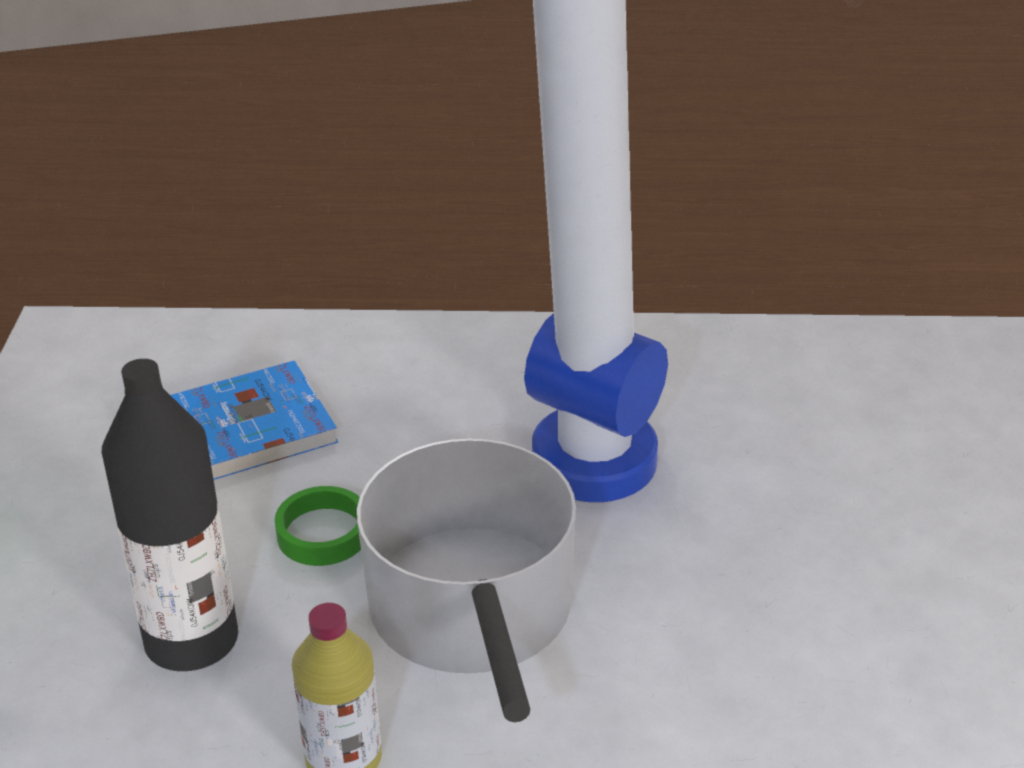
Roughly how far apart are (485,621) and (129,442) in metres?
0.330

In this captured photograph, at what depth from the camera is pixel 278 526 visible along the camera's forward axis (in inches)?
61.98

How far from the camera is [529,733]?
54.76 inches

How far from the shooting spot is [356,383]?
1.800 meters

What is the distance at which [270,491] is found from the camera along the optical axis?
165.3 centimetres

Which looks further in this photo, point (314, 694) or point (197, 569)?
point (197, 569)

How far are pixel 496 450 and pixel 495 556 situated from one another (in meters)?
0.109

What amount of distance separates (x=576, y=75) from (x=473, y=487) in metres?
0.437

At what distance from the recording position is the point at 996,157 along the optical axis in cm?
370.9

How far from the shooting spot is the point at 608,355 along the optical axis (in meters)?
1.546

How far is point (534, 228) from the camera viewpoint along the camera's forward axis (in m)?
3.485

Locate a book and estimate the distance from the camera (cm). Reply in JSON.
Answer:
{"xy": [259, 418], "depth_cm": 171.8}

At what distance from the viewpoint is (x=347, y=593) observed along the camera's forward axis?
1532 millimetres

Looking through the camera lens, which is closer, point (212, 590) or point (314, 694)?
point (314, 694)

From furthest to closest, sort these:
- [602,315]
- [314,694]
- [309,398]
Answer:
[309,398] > [602,315] > [314,694]

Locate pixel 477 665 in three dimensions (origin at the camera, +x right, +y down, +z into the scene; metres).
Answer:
(-0.031, 0.255, 1.442)

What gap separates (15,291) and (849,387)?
209.0cm

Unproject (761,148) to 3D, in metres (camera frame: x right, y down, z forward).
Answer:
(0.589, -0.556, 3.759)
